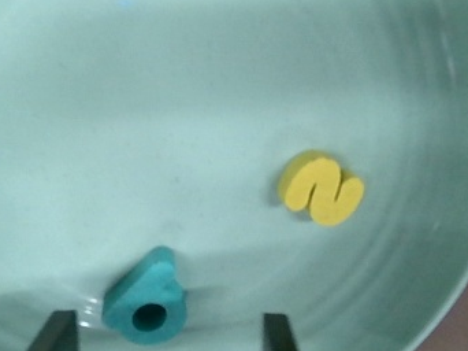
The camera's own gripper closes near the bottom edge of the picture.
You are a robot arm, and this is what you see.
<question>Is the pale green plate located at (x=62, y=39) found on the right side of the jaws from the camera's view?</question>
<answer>no</answer>
